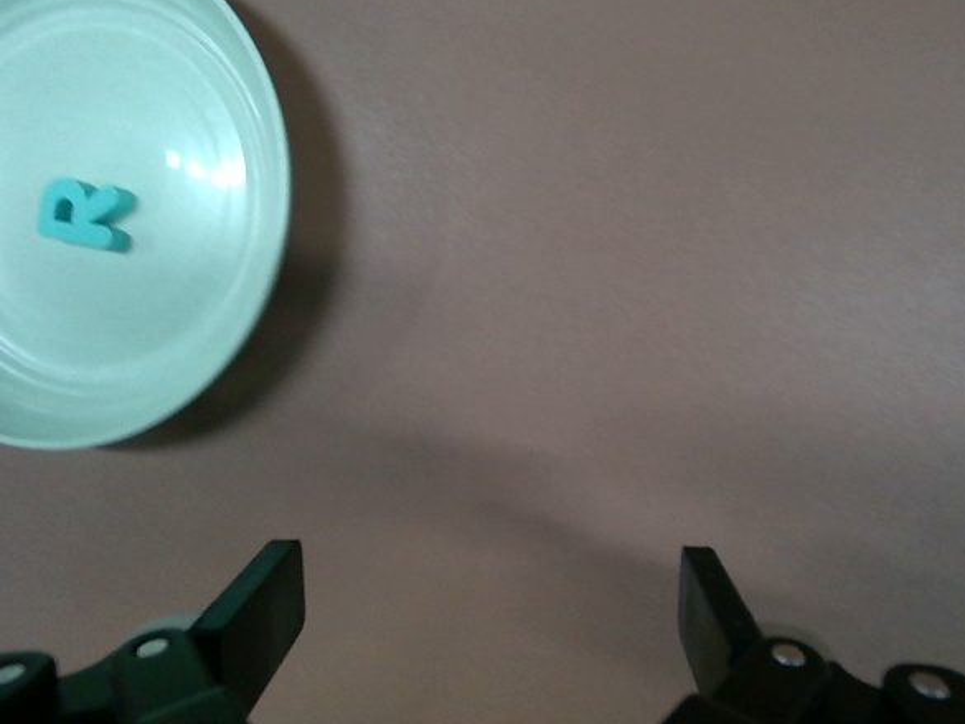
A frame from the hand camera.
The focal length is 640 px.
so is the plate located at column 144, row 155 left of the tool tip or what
Yes
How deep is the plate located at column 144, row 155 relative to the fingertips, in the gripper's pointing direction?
~10.1 centimetres
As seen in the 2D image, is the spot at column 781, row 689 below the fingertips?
Yes
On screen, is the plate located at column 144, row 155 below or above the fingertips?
Above
